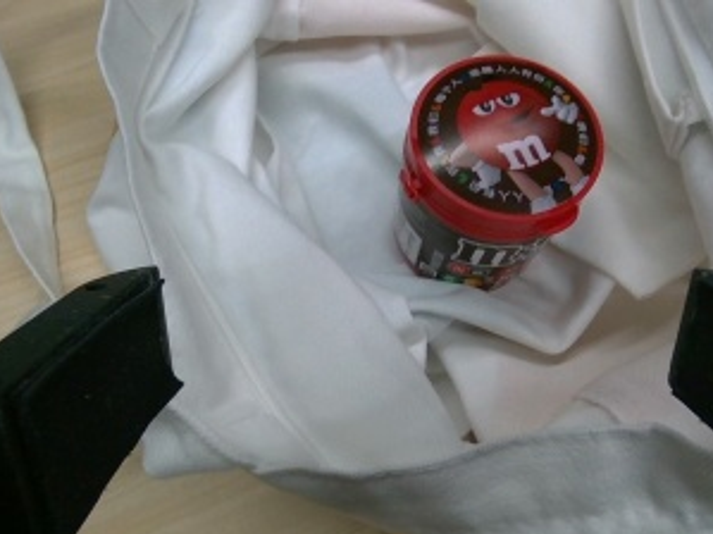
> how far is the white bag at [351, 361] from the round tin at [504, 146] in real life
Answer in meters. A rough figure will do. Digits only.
0.08
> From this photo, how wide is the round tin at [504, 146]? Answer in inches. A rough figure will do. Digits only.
2
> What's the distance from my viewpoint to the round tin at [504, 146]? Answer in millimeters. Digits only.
163
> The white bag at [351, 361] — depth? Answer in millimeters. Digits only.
166
